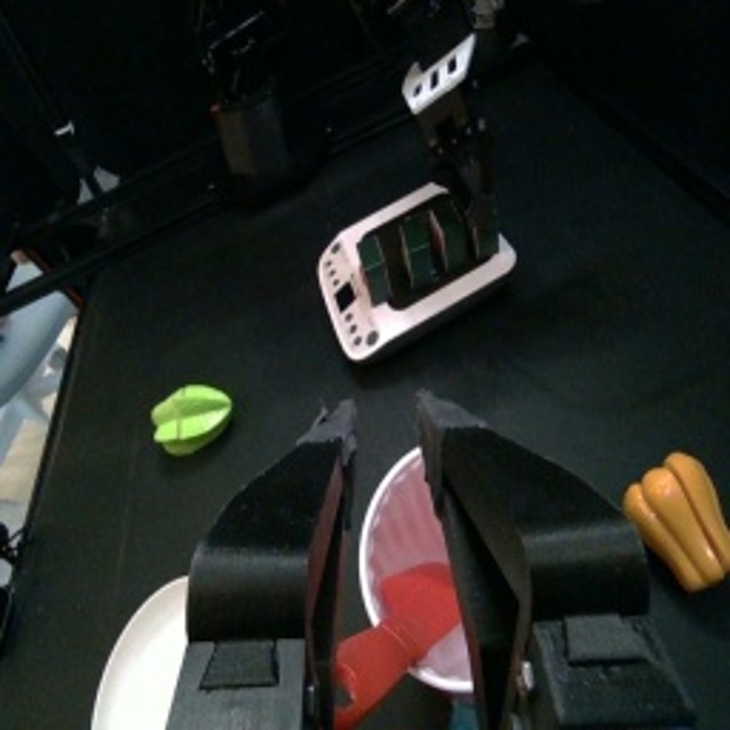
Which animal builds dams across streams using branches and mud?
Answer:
The beaver
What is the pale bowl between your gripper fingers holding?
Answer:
A red utensil
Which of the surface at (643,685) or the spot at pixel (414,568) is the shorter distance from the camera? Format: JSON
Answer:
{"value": "surface at (643,685)"}
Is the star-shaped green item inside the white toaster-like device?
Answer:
No, it is lying on the dark surface.
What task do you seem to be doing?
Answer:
I seem to be reaching for the red utensil or the bowl it rests in.
